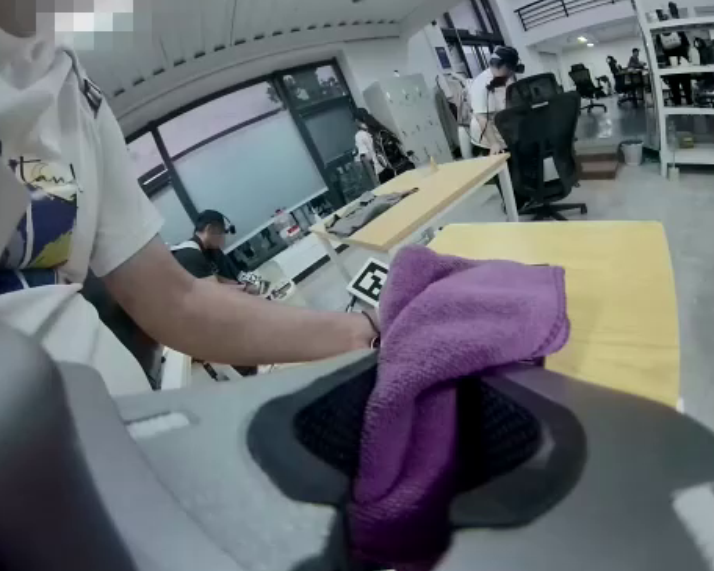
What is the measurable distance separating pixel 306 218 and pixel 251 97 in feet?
5.59

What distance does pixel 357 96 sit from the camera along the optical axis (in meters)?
2.73

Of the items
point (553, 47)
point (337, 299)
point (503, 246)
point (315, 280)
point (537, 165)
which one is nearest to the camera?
point (503, 246)

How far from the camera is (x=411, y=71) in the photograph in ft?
9.16

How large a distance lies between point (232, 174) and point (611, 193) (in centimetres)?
402.2

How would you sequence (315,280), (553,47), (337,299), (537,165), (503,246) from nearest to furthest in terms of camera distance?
(503,246) < (537,165) < (337,299) < (315,280) < (553,47)

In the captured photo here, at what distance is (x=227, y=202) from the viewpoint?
269.4 centimetres

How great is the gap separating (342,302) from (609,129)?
4.26m

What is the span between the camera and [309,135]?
2820 mm

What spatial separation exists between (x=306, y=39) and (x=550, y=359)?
3677 mm

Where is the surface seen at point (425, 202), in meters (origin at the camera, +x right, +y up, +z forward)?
(0.289, 0.360, 0.957)

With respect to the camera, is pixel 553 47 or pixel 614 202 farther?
pixel 553 47

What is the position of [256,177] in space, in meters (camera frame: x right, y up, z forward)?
(-1.296, 1.263, 2.744)

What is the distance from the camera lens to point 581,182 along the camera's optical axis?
1.55 meters

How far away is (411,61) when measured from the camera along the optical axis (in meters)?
2.73

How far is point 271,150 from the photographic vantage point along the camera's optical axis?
2.72 meters

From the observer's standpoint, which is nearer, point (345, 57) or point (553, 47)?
point (345, 57)

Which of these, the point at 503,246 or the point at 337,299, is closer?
the point at 503,246

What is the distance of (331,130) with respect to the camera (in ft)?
9.54

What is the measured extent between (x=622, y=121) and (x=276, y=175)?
5.30 meters

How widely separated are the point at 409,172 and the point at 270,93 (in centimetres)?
235.2

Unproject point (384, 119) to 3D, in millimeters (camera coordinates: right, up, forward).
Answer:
(268, 2196, 2683)

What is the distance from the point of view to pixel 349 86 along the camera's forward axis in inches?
107.18
